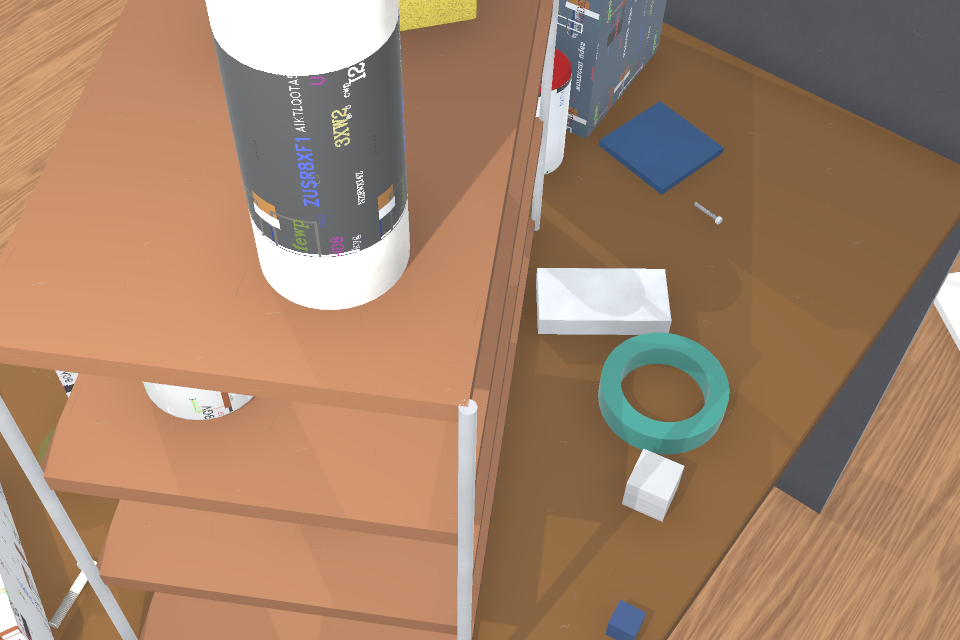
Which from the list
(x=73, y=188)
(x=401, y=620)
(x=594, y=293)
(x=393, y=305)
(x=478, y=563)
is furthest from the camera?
(x=594, y=293)

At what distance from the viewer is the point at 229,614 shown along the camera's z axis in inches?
35.27

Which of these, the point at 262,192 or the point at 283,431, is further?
the point at 283,431

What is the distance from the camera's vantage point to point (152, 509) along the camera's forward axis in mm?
802

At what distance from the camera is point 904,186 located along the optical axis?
1.192 metres

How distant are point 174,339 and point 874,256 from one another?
777 mm

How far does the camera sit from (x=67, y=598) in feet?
2.964

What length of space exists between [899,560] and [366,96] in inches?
58.44

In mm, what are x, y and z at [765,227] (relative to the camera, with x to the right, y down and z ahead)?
(278, -90, 1157)

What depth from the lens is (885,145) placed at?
4.025 ft

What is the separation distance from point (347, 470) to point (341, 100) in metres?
0.266

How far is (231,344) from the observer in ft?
1.856

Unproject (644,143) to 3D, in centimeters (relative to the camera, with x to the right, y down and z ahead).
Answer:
(16.8, -18.0, 121.1)

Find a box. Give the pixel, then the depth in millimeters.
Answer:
[602,301], 1070 millimeters

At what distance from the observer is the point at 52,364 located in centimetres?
56.9

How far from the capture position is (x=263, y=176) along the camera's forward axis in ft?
1.684

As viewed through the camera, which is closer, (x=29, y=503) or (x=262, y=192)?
(x=262, y=192)

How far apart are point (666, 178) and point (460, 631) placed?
58.2cm
